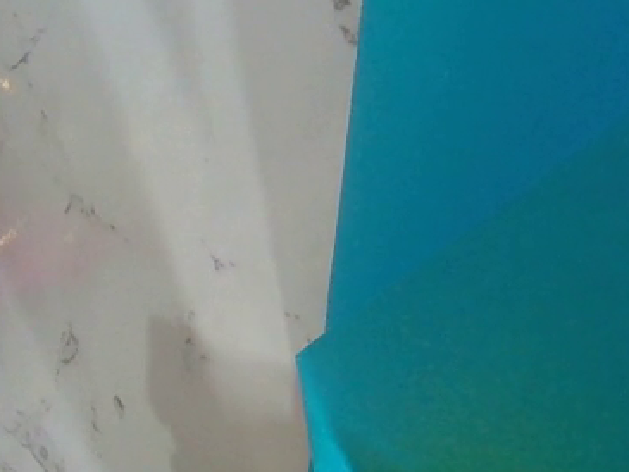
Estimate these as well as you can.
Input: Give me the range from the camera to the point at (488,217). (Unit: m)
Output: 0.073
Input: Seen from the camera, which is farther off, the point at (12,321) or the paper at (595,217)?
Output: point at (12,321)
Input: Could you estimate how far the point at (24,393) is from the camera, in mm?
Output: 198
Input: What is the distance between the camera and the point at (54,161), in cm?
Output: 16.3
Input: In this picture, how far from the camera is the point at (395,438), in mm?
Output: 83
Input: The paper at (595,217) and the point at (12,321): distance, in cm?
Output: 17.8
